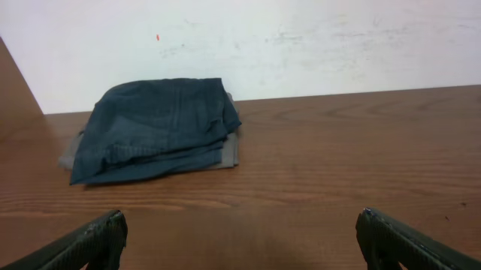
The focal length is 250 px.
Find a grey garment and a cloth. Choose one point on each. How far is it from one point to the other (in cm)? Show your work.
Grey garment: at (229, 161), depth: about 38.5 cm
Cloth: at (162, 121), depth: about 43.1 cm
Offset across the image: about 13.8 cm
Depth offset = 43.1 - 38.5 = 4.6 cm
Straight-line distance = sqrt(offset across the image^2 + depth offset^2) = sqrt(13.8^2 + 4.6^2) = 14.5 cm
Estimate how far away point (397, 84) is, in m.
0.58
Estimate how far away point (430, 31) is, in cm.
52.0
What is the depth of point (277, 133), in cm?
47.0
